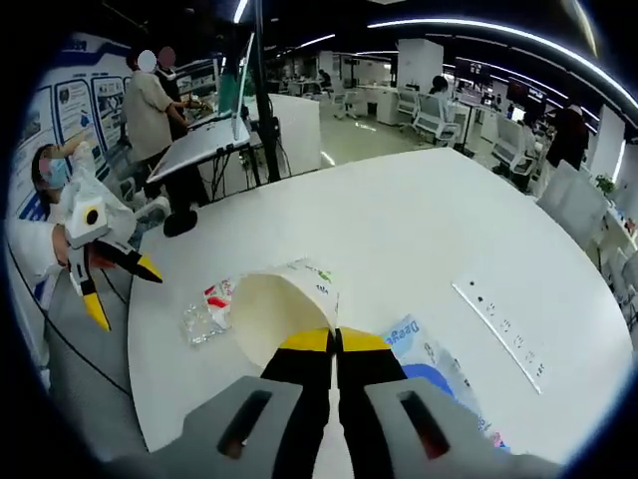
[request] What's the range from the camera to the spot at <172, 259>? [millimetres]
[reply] Its depth is about 342 millimetres.
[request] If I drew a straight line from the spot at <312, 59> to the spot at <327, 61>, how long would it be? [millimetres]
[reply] Straight line: 419 millimetres.
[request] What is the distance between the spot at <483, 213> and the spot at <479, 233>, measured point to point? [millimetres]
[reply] About 98 millimetres apart.
